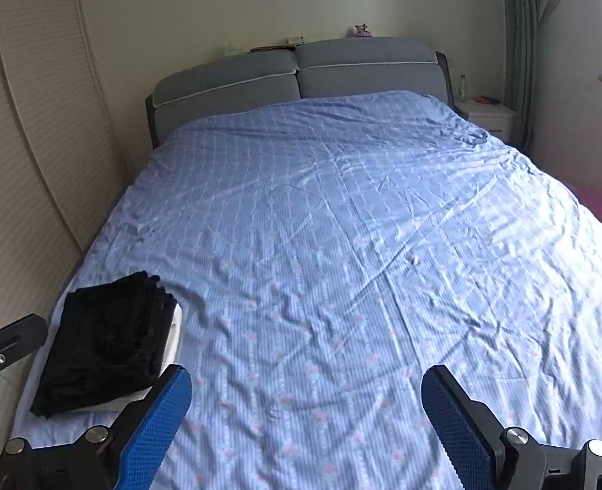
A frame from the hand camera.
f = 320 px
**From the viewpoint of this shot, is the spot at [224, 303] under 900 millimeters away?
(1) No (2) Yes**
(2) Yes

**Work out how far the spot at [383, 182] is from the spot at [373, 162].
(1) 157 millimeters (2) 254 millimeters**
(1) 157 millimeters

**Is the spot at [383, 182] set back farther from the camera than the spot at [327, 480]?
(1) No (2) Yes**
(2) Yes

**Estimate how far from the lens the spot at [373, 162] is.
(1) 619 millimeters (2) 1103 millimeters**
(2) 1103 millimeters

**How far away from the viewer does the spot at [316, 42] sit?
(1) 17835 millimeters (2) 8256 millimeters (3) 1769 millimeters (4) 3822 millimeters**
(3) 1769 millimeters

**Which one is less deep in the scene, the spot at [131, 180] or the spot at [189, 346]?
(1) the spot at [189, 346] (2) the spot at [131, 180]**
(1) the spot at [189, 346]

